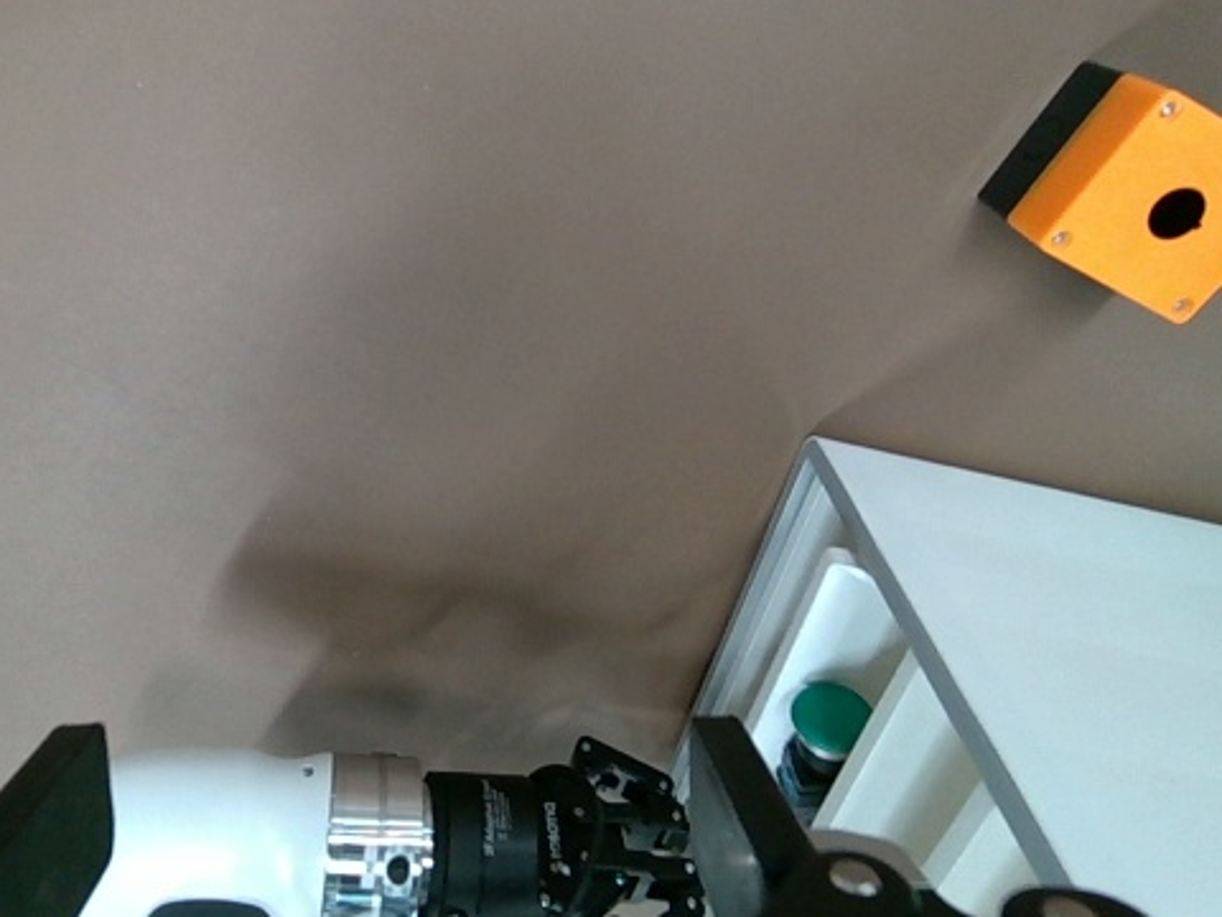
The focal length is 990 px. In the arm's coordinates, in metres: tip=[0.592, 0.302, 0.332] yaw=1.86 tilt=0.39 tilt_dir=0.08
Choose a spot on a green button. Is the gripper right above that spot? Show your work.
Green button: at (828, 711)
Spot straight below the gripper: (491, 165)
Gap right in the picture ≈ 0.168 m
Gap up in the picture ≈ -0.241 m
Picture right, in the arm's axes = (cos(yaw), sin(yaw)) = (cos(1.86), sin(1.86)) = (-0.285, 0.958)
Picture up, in the arm's axes = (-sin(yaw), cos(yaw)) = (-0.958, -0.285)
Move = gap right * picture right + gap up * picture up = 0.168 * (-0.285, 0.958) + (-0.241) * (-0.958, -0.285) = (0.183, 0.230) m
Target = tip + move = (0.592, 0.302) + (0.183, 0.230) = (0.775, 0.532) m
Length of the move = sqrt(0.183^2 + 0.230^2) = 0.294 m
Lined up (within 0.02 m)? 0.294 >= 0.02, so no
